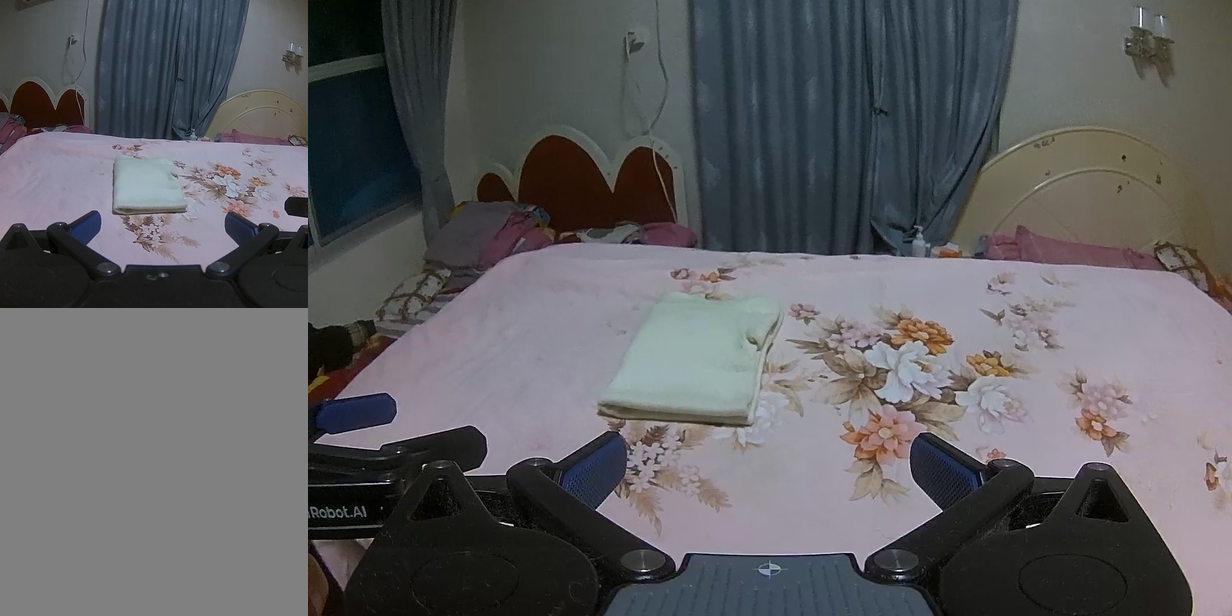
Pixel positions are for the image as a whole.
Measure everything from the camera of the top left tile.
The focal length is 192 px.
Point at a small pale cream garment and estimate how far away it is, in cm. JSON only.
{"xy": [147, 187], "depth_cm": 51.0}
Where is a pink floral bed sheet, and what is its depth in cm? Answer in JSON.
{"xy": [40, 183], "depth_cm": 46.4}
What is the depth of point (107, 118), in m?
1.824
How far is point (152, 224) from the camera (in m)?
0.398
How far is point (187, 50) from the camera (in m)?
1.617
